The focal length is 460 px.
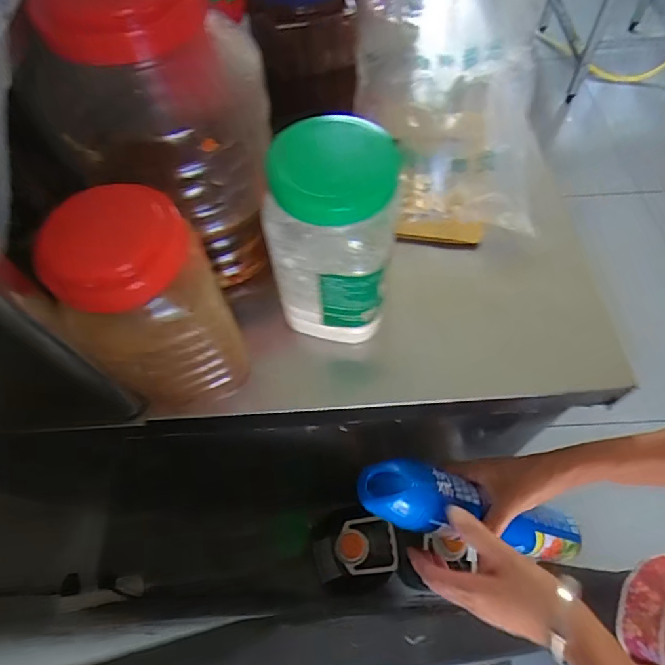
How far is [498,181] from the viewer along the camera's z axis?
1.801 feet

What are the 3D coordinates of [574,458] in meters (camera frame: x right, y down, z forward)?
(0.237, 0.123, 0.450)

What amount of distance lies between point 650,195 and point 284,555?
1862 mm

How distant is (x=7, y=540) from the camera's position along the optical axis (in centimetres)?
83.4

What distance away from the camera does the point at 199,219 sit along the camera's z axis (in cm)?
39.9

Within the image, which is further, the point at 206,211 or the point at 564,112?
the point at 564,112

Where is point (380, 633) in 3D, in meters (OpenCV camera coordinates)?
(0.041, 0.257, 0.392)

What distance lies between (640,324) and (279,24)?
205.4 centimetres

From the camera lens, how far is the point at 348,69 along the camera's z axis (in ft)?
1.676

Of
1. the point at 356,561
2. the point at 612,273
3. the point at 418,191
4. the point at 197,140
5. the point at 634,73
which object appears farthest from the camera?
the point at 612,273

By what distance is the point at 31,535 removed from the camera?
847 mm

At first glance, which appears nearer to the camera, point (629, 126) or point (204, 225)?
point (204, 225)

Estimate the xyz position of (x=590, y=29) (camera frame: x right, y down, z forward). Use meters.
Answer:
(0.853, -1.000, 1.520)

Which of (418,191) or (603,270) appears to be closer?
(418,191)

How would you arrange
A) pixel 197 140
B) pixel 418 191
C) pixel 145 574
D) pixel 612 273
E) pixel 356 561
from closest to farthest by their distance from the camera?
pixel 197 140
pixel 418 191
pixel 356 561
pixel 145 574
pixel 612 273

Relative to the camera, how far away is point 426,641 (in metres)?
0.400

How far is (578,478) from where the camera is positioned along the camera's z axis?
0.435 m

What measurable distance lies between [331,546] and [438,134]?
0.686 metres

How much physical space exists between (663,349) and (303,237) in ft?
7.133

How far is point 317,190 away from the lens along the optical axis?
30.6 centimetres

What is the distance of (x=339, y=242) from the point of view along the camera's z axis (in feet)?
1.075

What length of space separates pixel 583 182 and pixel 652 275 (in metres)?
0.513

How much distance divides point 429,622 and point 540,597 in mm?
110
